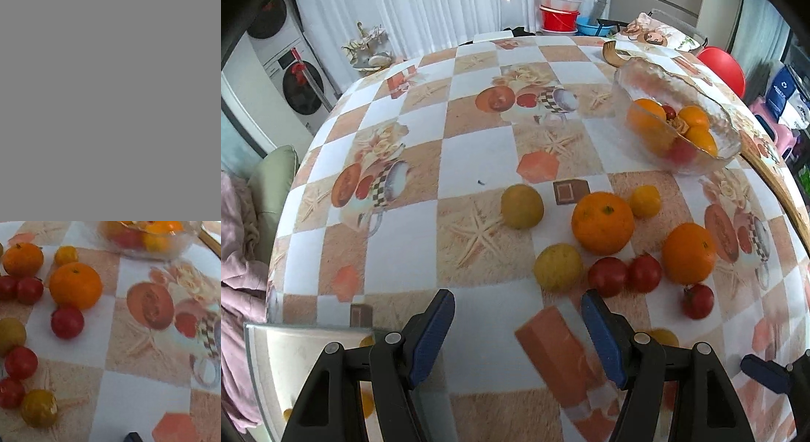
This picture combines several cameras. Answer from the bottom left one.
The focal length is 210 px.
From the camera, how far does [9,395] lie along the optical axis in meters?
0.108

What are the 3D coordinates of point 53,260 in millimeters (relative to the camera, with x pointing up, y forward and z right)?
(72, 199, -52)

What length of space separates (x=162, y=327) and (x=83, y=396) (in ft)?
0.271

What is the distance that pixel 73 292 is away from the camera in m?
0.145

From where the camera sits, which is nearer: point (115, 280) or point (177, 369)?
point (177, 369)

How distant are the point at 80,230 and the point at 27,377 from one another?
0.629ft

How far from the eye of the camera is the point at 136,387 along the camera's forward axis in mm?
136

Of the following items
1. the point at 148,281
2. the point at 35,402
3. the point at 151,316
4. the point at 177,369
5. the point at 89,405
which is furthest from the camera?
the point at 148,281

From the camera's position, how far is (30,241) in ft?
0.716

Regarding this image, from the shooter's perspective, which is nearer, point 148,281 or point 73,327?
point 73,327

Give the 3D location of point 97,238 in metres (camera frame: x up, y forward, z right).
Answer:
(0.103, 0.219, -0.009)

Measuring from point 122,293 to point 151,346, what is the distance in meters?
0.053

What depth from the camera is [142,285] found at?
190 mm

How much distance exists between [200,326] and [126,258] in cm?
9.6

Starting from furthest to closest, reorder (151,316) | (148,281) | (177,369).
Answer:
(148,281), (151,316), (177,369)

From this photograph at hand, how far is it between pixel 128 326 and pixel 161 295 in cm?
5.0

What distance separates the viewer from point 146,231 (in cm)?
16.5

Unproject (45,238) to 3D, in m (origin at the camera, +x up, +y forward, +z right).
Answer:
(0.110, 0.222, -0.067)

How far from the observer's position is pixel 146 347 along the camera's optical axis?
154mm

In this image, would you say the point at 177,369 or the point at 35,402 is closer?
the point at 35,402

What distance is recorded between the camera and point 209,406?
0.136 metres

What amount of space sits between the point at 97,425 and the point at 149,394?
0.040 metres

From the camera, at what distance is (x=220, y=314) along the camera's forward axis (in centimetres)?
18.6
